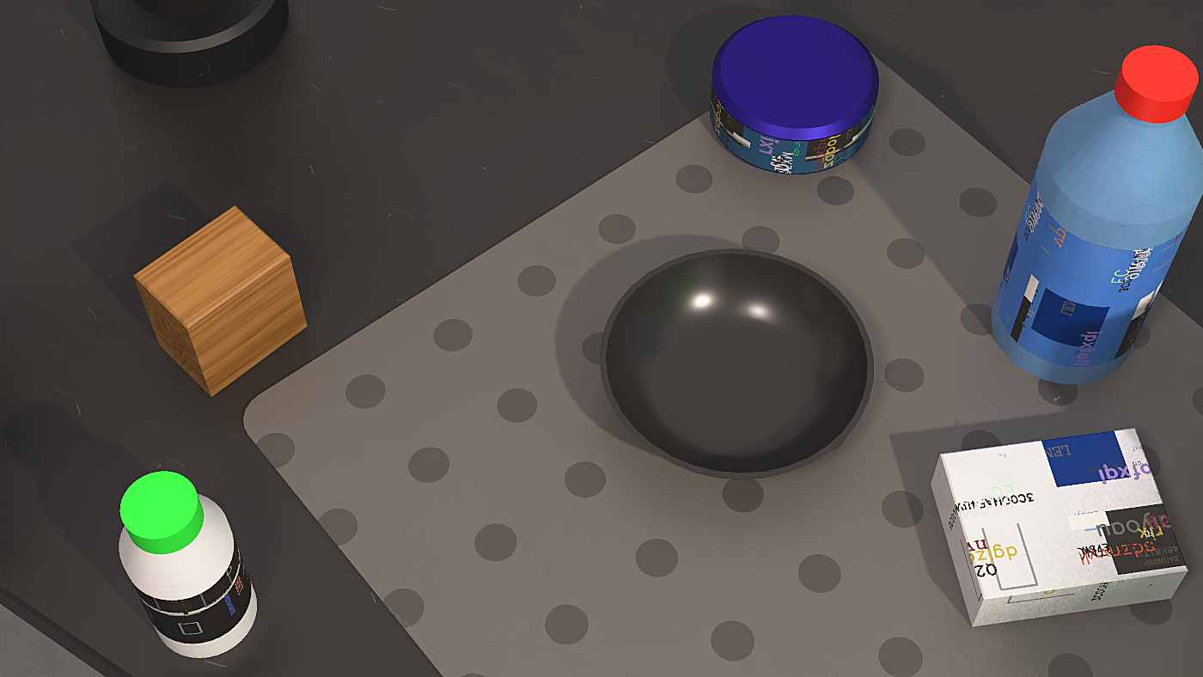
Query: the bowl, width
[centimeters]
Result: Around 12 cm
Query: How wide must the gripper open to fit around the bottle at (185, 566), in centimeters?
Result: Around 4 cm
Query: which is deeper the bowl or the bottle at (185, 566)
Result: The bowl
